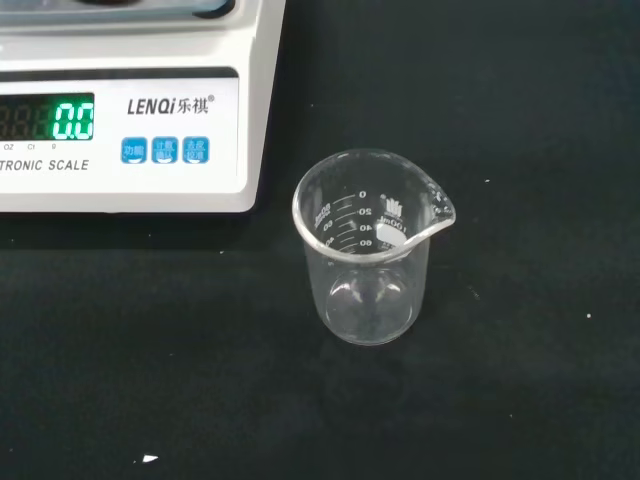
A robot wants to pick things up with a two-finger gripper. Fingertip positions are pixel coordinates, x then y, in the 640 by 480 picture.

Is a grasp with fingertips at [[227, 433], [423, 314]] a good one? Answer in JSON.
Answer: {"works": false, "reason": "slips"}

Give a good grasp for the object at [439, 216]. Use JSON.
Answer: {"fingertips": [[274, 249], [477, 245]]}

